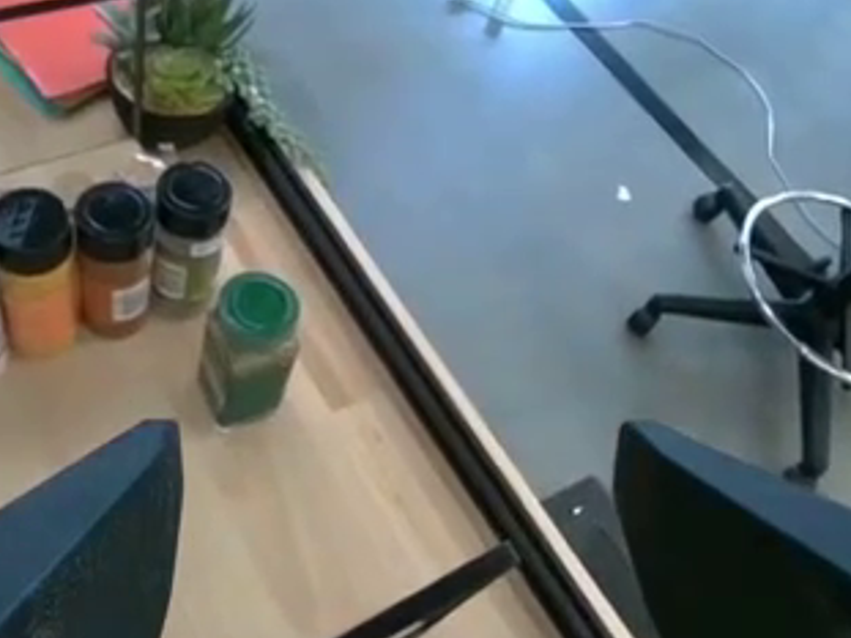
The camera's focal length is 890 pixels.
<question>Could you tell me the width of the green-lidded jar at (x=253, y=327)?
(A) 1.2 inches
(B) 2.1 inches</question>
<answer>B</answer>
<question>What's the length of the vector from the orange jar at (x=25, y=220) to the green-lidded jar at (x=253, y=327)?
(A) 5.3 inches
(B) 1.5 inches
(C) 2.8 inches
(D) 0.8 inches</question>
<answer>A</answer>
